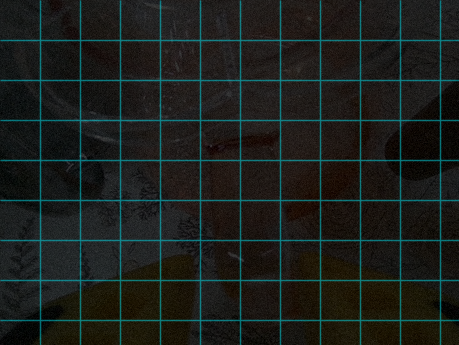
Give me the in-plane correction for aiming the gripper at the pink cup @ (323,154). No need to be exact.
right: 0.03 m / up: 0.01 m
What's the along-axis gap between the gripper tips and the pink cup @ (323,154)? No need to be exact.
approx. 0.05 m
